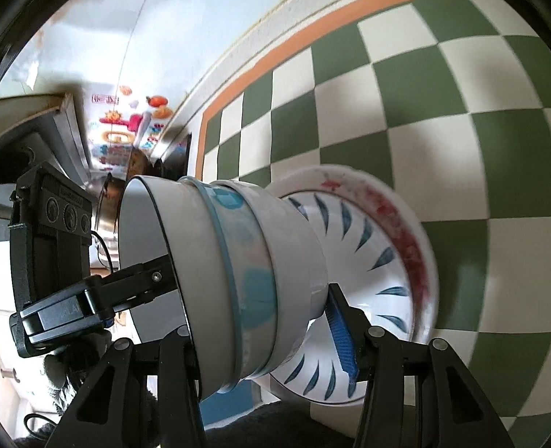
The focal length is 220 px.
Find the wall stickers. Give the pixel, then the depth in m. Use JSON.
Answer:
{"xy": [136, 129], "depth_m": 0.616}

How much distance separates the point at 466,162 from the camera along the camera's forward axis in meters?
0.114

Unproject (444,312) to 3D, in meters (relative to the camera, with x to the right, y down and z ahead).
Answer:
(0.124, 0.064, 0.121)

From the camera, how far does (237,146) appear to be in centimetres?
35.1

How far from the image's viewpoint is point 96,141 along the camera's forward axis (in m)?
0.626

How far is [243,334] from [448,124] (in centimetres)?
19.2

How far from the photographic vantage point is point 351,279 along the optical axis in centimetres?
16.7

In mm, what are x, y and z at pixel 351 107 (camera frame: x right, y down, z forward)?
(74, -115, 192)

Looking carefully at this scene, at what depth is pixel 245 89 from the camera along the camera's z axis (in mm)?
349

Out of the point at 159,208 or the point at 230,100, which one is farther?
the point at 230,100

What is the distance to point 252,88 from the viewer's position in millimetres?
331

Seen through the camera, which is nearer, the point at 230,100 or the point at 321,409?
the point at 321,409

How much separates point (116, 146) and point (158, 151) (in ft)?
0.642

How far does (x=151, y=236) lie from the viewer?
14.6 cm

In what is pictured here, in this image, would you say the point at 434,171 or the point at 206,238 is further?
the point at 434,171

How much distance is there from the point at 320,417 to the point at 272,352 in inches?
8.27

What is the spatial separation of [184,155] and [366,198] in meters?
0.536

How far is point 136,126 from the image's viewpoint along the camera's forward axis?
1.954 feet
